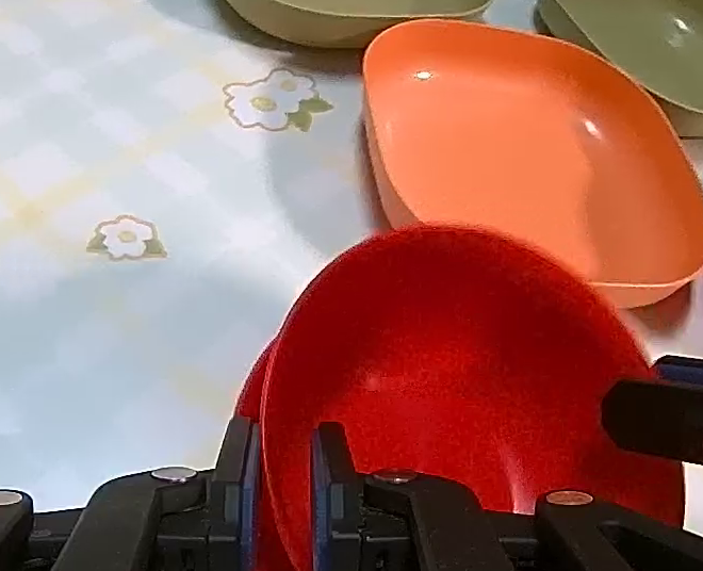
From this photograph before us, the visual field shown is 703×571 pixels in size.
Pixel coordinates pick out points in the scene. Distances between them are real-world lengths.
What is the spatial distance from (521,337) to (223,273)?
95mm

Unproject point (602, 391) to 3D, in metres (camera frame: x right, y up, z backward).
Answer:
(0.064, -0.027, -0.195)

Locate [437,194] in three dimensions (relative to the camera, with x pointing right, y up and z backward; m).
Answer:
(0.031, 0.032, -0.282)

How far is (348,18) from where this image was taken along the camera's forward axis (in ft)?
0.989

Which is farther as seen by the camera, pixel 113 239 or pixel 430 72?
pixel 430 72

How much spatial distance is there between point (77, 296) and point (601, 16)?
316 millimetres

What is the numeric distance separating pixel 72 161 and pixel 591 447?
0.191 m

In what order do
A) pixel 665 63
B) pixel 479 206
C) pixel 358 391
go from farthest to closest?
pixel 665 63 > pixel 479 206 > pixel 358 391

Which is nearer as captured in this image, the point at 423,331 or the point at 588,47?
the point at 423,331

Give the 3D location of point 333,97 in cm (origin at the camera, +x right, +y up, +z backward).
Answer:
(-0.7, 7.5, -31.2)

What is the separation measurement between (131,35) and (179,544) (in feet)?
0.879

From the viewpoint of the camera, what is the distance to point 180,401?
0.217 meters

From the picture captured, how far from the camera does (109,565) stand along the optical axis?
0.254 feet

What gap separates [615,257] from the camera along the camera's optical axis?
286 millimetres

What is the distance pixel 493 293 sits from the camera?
0.669 ft

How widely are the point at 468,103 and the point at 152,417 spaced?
181 mm

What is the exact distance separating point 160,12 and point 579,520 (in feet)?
0.991

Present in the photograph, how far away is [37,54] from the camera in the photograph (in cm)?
29.3

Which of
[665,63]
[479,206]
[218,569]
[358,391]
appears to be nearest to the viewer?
[218,569]

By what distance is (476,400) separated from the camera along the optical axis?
0.687 feet

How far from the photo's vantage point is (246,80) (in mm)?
308

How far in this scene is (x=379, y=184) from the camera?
0.266 m

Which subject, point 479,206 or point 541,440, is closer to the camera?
point 541,440
